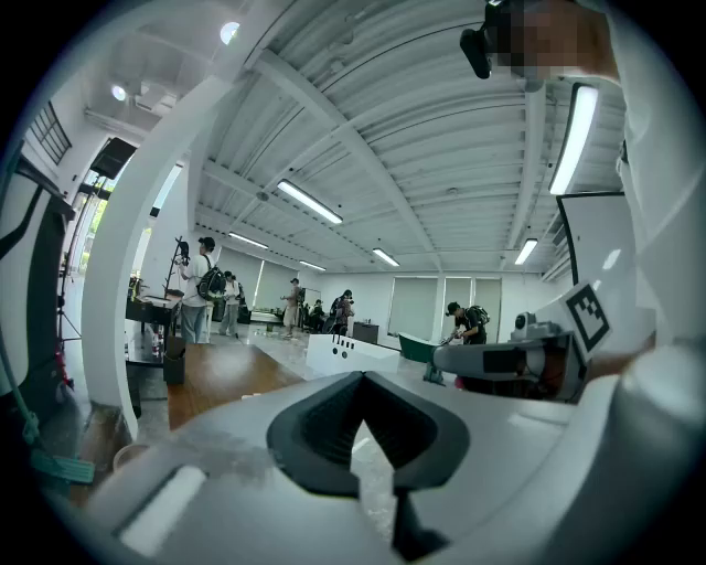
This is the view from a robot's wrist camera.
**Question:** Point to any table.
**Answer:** (215, 375)

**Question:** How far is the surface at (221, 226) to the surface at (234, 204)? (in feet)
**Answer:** 5.1 feet.

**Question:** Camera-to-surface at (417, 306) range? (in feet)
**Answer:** 14.9 feet.

